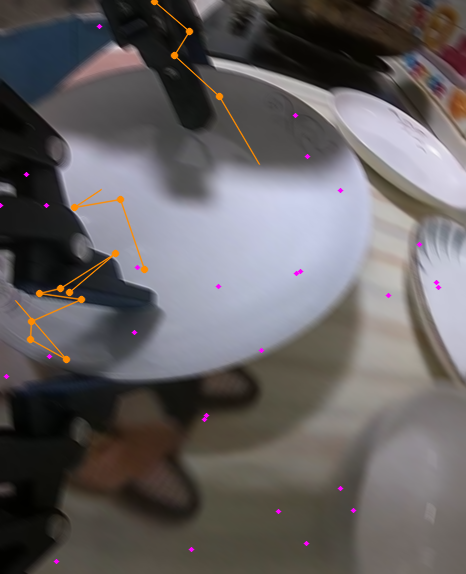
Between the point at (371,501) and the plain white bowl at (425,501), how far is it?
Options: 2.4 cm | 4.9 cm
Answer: 4.9 cm
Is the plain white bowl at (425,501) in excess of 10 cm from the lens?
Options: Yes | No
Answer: Yes
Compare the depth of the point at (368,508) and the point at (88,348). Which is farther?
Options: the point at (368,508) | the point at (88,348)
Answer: the point at (368,508)
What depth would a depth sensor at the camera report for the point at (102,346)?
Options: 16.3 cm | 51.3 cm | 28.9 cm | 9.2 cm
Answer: 9.2 cm
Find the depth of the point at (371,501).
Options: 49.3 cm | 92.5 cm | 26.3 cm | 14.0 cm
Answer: 14.0 cm
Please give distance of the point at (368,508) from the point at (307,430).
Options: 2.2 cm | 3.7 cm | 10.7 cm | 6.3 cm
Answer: 6.3 cm
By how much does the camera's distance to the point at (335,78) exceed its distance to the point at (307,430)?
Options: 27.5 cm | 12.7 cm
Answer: 27.5 cm
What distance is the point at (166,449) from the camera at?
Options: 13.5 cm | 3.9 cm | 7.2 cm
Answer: 13.5 cm
